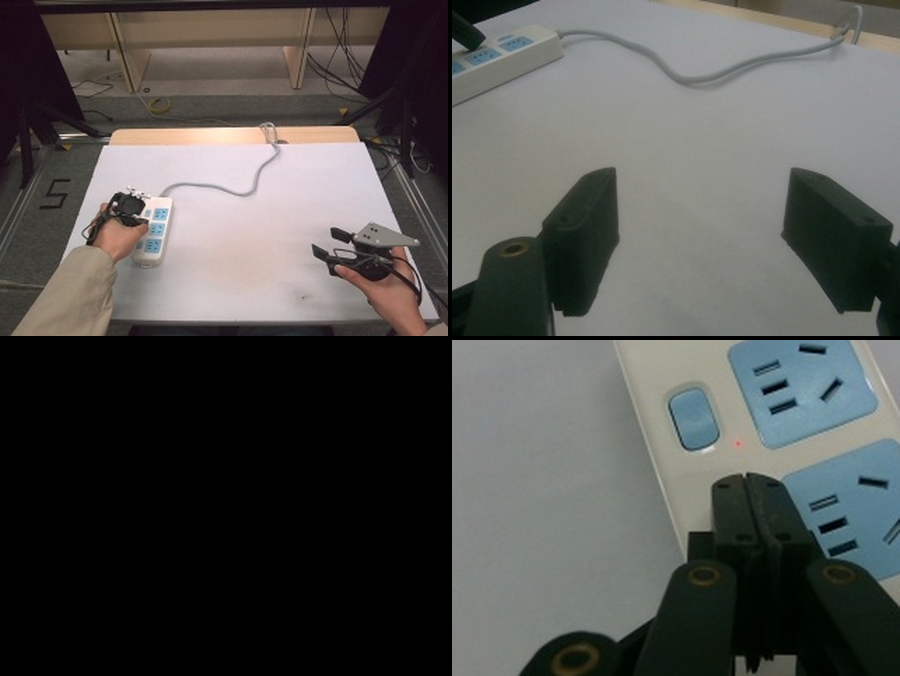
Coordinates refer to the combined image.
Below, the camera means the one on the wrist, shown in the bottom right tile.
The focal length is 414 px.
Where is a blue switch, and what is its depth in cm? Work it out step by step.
Position in the image: (694, 418)
Endpoints: (684, 390), (703, 448)
Span in pixels = √((703 - 684)² + (448 - 390)²) = 61 px
Real span ≈ 1.9 cm
Depth = focal length × real span / span in pixels = 414 × 1.9 / 61 = 12.9 cm
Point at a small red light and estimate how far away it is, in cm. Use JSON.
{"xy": [737, 445], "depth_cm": 11.7}
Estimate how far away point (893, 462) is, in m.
0.111
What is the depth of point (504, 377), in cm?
16.3
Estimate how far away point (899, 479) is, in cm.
11.0
